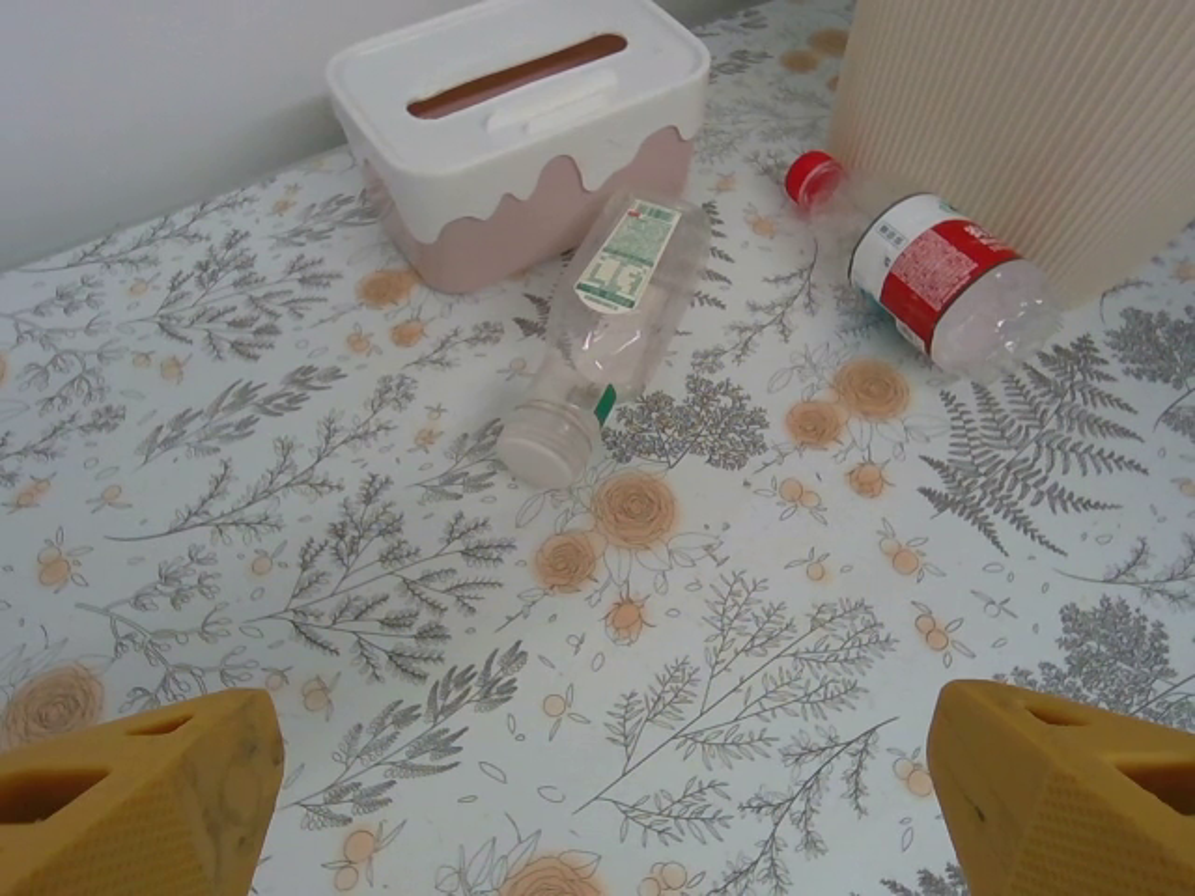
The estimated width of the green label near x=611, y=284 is 2.8 centimetres.
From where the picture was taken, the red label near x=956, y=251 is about 34.8 centimetres away.
